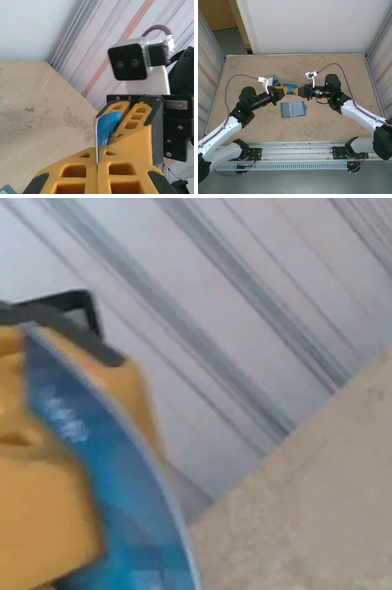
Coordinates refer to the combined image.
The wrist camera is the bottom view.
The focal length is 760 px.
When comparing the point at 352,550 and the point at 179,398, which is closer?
the point at 352,550

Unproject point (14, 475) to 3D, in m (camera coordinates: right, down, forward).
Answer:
(-0.026, 0.012, 0.110)

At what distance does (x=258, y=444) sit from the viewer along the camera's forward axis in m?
0.771

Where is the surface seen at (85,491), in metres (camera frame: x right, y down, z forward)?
(-0.016, 0.014, 0.109)

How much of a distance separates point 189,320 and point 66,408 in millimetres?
604

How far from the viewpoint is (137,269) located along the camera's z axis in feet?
2.255

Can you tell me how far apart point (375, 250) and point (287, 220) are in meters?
0.092

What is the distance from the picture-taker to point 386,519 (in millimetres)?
527

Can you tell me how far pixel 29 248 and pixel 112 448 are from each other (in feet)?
1.956

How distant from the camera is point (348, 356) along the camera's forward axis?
0.750 m

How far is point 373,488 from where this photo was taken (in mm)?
561

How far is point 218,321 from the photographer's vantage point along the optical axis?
0.718 metres

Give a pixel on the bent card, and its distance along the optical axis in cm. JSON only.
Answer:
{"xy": [141, 543], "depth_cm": 9.7}

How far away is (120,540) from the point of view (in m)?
0.104

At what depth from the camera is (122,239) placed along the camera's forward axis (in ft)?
2.215

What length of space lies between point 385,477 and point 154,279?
0.910 ft

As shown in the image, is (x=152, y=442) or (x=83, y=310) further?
(x=83, y=310)

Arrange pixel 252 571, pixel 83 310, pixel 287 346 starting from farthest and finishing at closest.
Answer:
1. pixel 287 346
2. pixel 252 571
3. pixel 83 310
